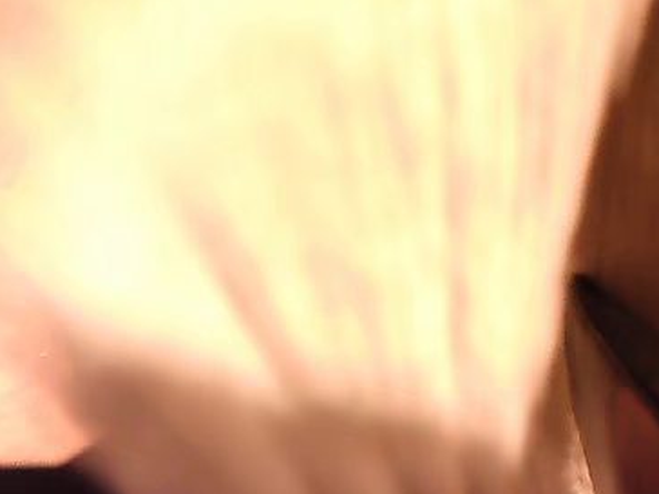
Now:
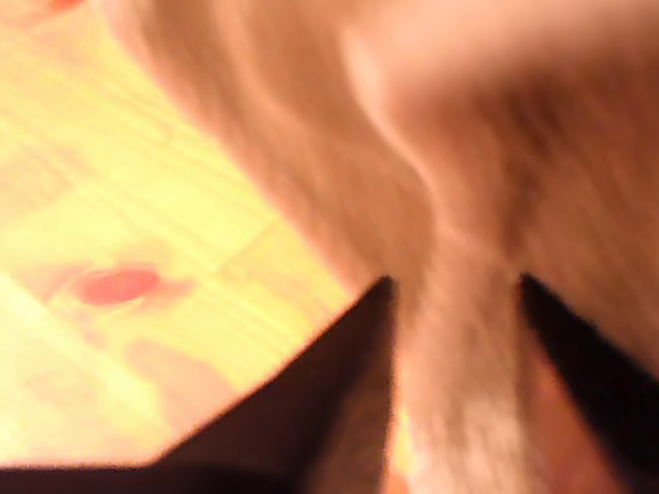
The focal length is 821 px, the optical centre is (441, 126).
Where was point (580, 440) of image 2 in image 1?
on the gripper
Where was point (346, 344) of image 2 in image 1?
on the gripper
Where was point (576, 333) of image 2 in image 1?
on the gripper
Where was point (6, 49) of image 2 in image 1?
out of view
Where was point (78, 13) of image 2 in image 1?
out of view
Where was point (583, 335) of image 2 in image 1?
on the gripper
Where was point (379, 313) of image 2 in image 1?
on the gripper
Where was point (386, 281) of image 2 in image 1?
on the gripper
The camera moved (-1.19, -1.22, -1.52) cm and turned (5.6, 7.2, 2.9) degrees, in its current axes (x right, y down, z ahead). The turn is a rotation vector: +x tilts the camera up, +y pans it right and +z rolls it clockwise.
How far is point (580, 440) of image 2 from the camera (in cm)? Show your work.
Match in image 1: it moves with the camera, so can't triangulate
Depth by eye ≈ 9.1 cm
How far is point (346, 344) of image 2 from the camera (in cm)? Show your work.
Match in image 1: it moves with the camera, so can't triangulate
Depth by eye ≈ 10.5 cm
